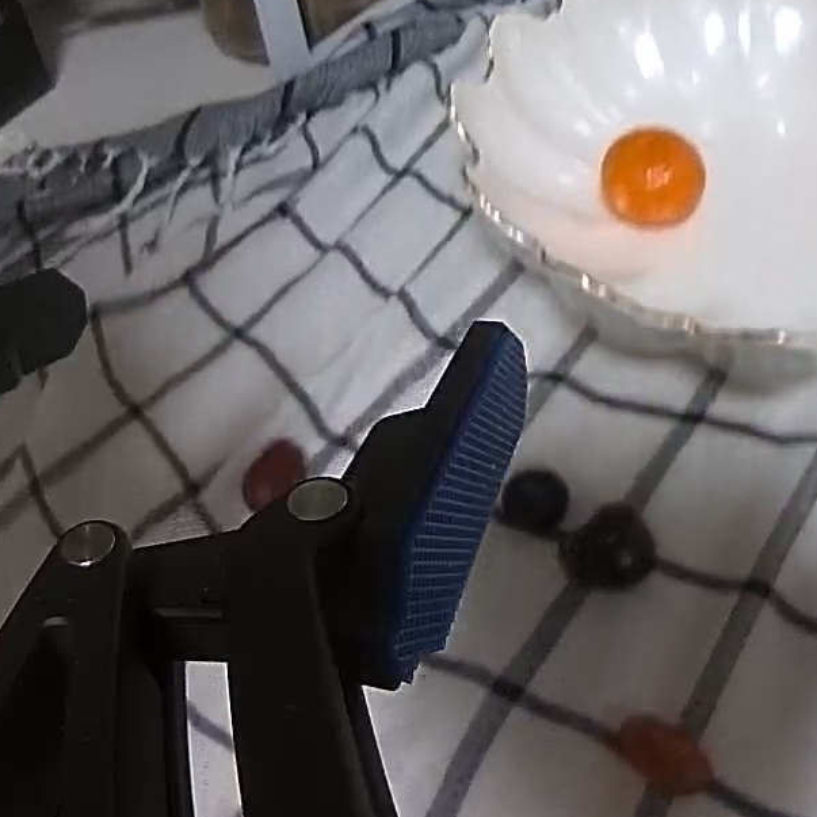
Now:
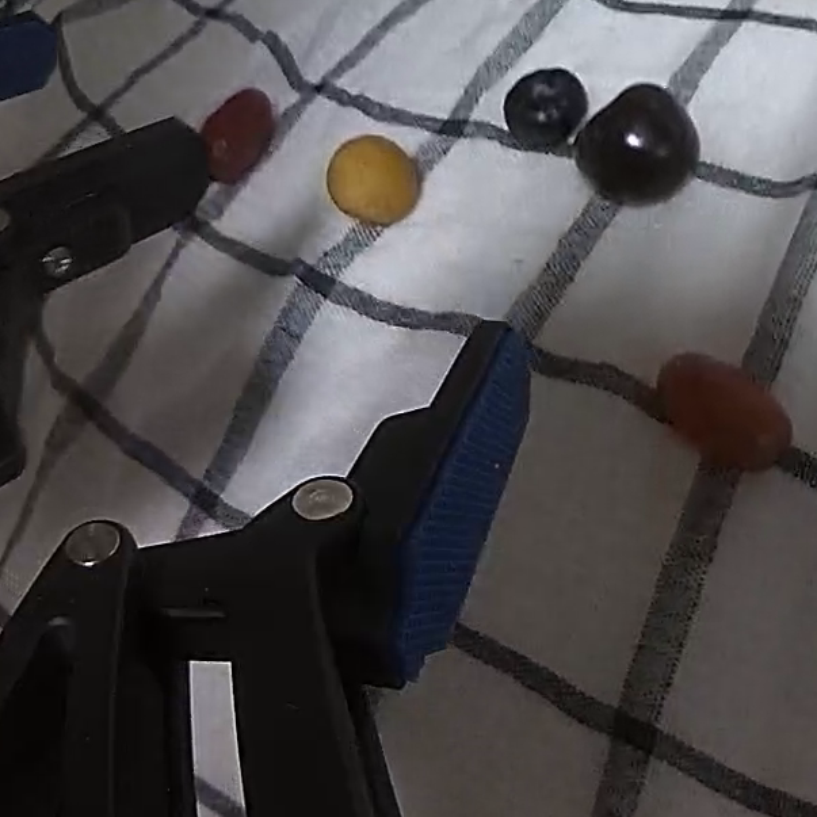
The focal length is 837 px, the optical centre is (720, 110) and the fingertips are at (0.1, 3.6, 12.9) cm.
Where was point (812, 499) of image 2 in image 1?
[726, 814]
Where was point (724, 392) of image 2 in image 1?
[666, 744]
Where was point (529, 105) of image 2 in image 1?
[523, 506]
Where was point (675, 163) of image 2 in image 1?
[636, 567]
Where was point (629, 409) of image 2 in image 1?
[597, 746]
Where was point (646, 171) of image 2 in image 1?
[613, 572]
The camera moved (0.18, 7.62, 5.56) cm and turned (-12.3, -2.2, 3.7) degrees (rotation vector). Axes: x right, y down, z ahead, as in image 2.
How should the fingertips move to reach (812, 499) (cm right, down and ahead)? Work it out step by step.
Same point in image 1: (726, 814)
Lens distortion: too large to triangulate
Depth by eye ≈ 14.9 cm
Right of the camera ≈ 1.8 cm
Down from the camera ≈ 7.5 cm
Offset = (right, down, depth) − fingertips = (1.8, 7.5, 14.9) − (0.1, 3.6, 12.9) = (1.7, 3.9, 2.0) cm
Would the fingertips close on that exact spot? no
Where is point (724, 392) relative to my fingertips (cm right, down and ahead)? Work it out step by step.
Same point in image 1: (666, 744)
Lens distortion: too large to triangulate
Depth by eye ≈ 15.5 cm
Right of the camera ≈ 0.1 cm
Down from the camera ≈ 5.4 cm
Offset = (right, down, depth) − fingertips = (0.1, 5.4, 15.5) − (0.1, 3.6, 12.9) = (0.0, 1.8, 2.6) cm
Would the fingertips close on that exact spot? no
